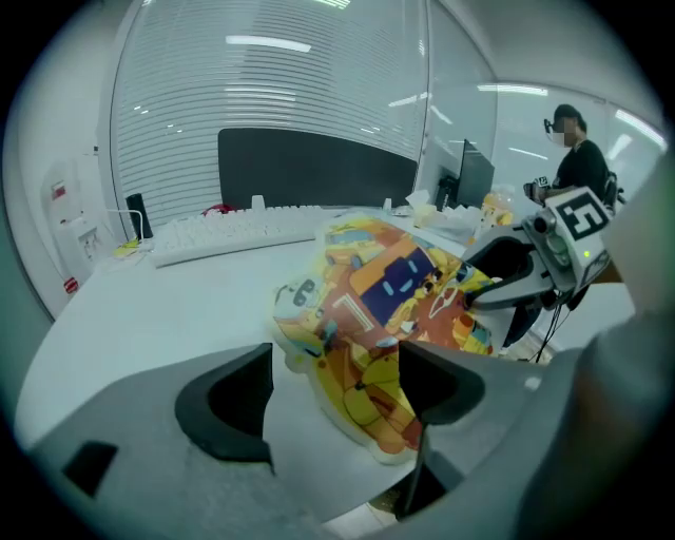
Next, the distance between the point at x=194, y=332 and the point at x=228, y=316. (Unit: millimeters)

37

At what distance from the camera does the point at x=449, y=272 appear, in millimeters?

136

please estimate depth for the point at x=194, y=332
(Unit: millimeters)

114

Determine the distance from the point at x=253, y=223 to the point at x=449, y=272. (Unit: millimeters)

323

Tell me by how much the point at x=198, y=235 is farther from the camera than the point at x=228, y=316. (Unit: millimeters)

86

